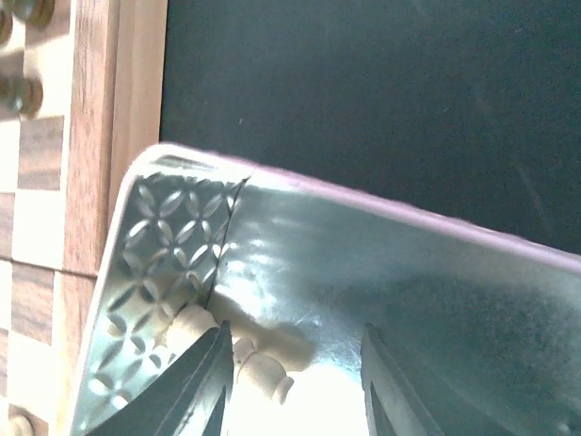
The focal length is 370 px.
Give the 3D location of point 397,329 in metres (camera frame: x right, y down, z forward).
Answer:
(0.030, 0.031, 0.104)

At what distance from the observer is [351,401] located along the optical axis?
0.360 ft

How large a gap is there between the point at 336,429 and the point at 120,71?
0.139 m

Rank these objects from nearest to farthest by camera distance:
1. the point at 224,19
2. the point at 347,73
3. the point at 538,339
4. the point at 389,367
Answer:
the point at 389,367
the point at 538,339
the point at 347,73
the point at 224,19

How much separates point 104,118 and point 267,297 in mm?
83

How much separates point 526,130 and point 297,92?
0.216 feet

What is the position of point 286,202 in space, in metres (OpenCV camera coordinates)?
(-0.001, -0.005, 0.118)

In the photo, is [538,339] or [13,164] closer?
[538,339]

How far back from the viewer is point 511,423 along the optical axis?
9.3cm

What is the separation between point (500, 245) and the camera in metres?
0.092

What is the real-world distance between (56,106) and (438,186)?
138 mm

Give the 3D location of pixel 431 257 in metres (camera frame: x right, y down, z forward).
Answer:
(0.038, 0.011, 0.099)

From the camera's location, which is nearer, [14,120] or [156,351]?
[156,351]

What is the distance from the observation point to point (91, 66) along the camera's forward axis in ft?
0.422

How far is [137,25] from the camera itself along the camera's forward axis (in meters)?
0.134

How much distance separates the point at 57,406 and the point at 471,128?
168 mm

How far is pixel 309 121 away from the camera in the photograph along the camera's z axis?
117 mm

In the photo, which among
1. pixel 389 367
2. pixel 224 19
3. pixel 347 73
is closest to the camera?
pixel 389 367

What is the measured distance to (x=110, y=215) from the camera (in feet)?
0.420

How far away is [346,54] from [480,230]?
0.210 ft

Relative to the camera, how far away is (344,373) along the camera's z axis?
4.34 inches

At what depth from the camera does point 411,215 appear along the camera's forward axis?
0.100 metres

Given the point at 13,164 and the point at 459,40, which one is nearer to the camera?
the point at 459,40
